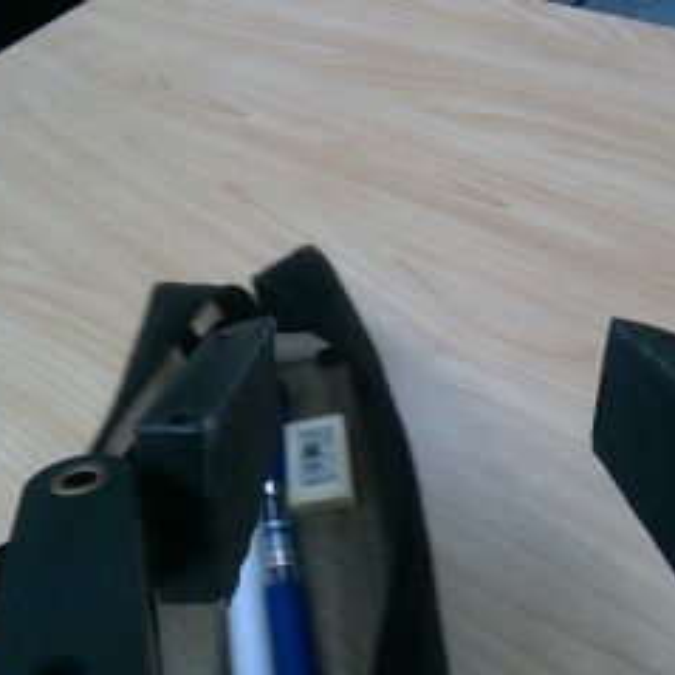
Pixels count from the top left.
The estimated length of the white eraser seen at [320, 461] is 3.5 cm.
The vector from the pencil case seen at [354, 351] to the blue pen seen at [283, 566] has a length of 8.0 cm.
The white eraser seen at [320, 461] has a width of 2.2 cm.
